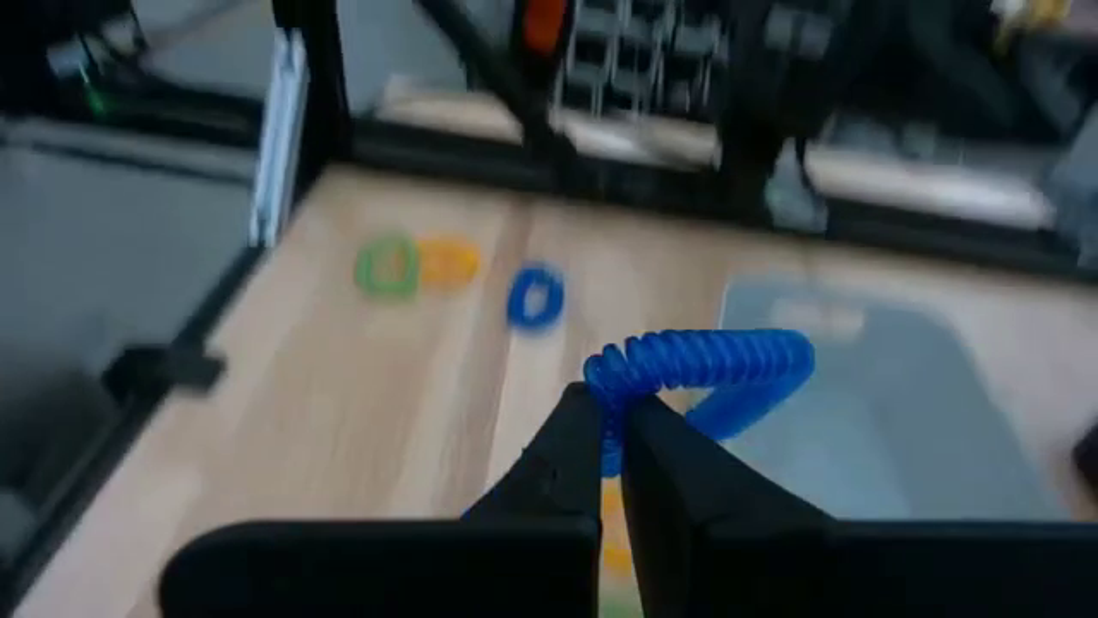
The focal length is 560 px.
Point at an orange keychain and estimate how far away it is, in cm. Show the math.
Pixel: (448, 254)
Edge pixels: (419, 262), (479, 262)
Size in the image = 479 − 419 = 60 px
True size ≈ 4.4 cm
Distance = focal length × true size ÷ size in the image = 560 × 4.4 ÷ 60 = 41.1 cm
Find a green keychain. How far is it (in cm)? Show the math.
Pixel: (390, 249)
Edge pixels: (355, 265), (417, 265)
Size in the image = 417 − 355 = 62 px
True size ≈ 4.4 cm
Distance = focal length × true size ÷ size in the image = 560 × 4.4 ÷ 62 = 39.7 cm
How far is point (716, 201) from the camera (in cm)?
48.8
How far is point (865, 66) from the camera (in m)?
0.259
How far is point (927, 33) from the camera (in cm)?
23.5
